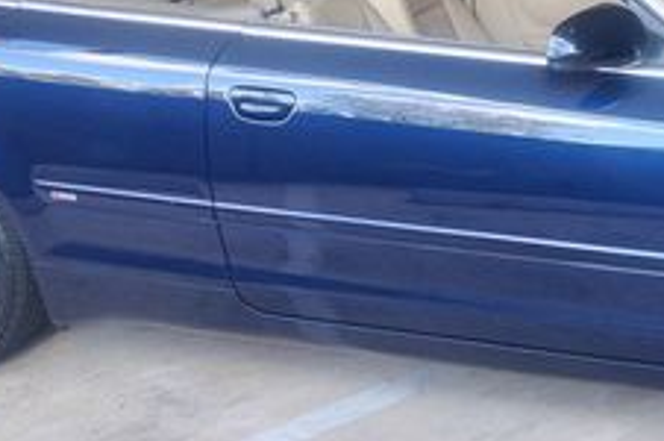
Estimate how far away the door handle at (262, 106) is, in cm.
311.4
